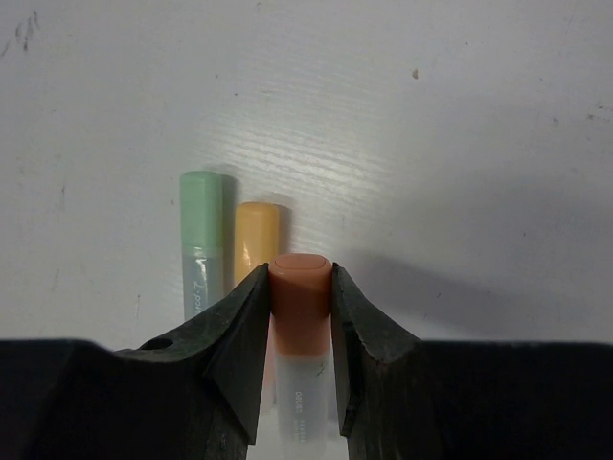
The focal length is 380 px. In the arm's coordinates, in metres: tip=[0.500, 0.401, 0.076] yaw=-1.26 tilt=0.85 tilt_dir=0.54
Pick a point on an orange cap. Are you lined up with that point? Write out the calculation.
Orange cap: pixel (301, 277)
Going straight down, the gripper lands at: (300, 274)
Offset right in the picture ≈ 0.003 m
Offset up in the picture ≈ 0.001 m
Picture right, in the arm's axes = (cos(yaw), sin(yaw)) = (cos(-1.26), sin(-1.26)) = (0.306, -0.952)
Picture up, in the arm's axes = (-sin(yaw), cos(yaw)) = (0.952, 0.306)
Move = offset right × picture right + offset up × picture up = 0.003 × (0.306, -0.952) + 0.001 × (0.952, 0.306) = (0.002, -0.003) m
New position = tip + move = (0.500, 0.401) + (0.002, -0.003) = (0.502, 0.398) m
Length of the move = √(0.002² + (-0.003)²) = 0.004 m
Lined up (within 0.02 m)? 0.004 < 0.02, so yes
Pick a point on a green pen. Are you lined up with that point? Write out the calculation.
Green pen: pixel (201, 186)
Going straight down, the gripper lands at: (300, 274)
Offset right in the picture ≈ -0.066 m
Offset up in the picture ≈ 0.038 m
Picture right, in the arm's axes = (cos(yaw), sin(yaw)) = (cos(-1.26), sin(-1.26)) = (0.306, -0.952)
Picture up, in the arm's axes = (-sin(yaw), cos(yaw)) = (0.952, 0.306)
Move = offset right × picture right + offset up × picture up = -0.066 × (0.306, -0.952) + 0.038 × (0.952, 0.306) = (0.016, 0.074) m
New position = tip + move = (0.500, 0.401) + (0.016, 0.074) = (0.516, 0.475) m
Length of the move = √(0.016² + 0.074²) = 0.076 m
Lined up (within 0.02 m)? 0.076 ≥ 0.02, so no
